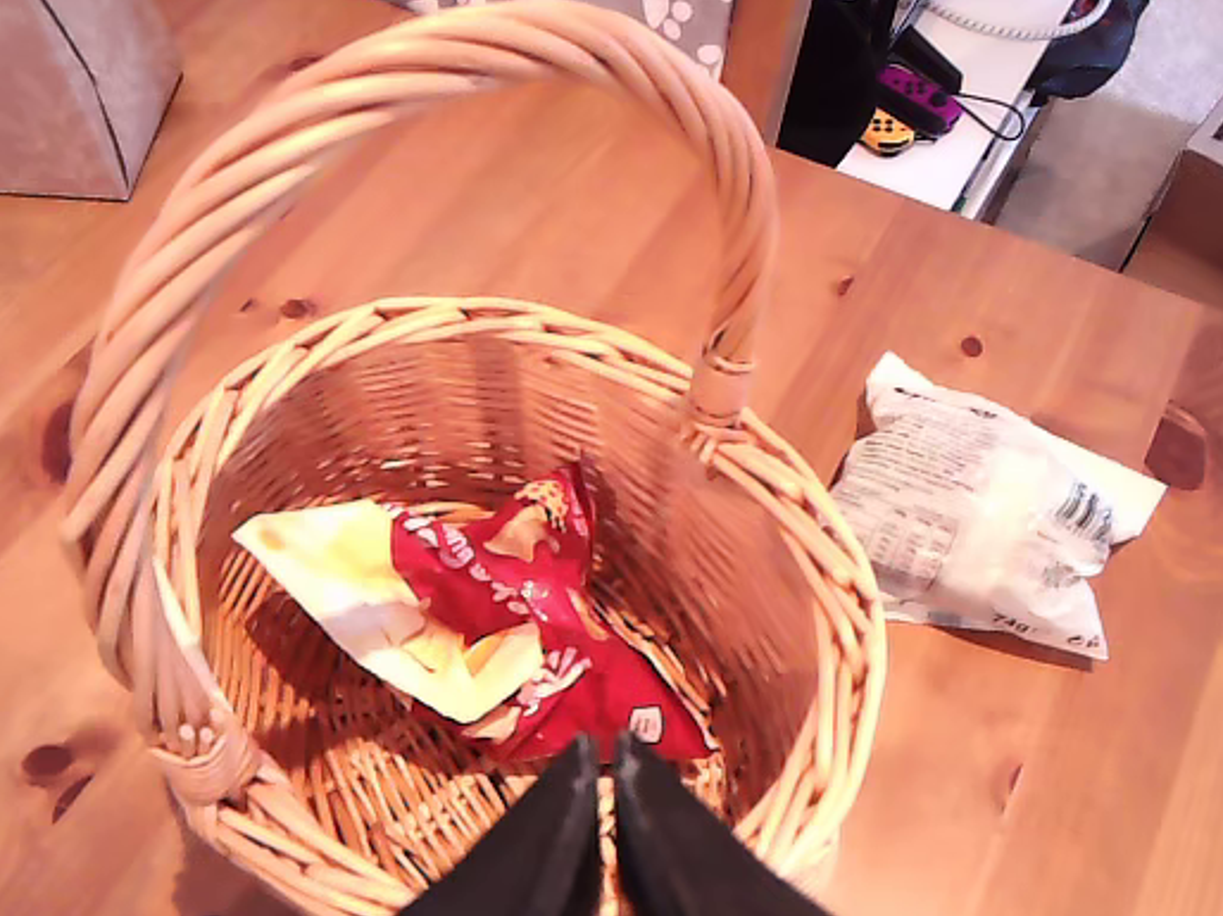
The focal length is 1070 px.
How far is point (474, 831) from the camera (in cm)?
35.2
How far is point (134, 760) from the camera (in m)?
0.377
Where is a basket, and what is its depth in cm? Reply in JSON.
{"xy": [838, 643], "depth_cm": 27.0}
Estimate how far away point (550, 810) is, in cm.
10.9
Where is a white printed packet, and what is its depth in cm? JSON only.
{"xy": [979, 522], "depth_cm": 37.1}
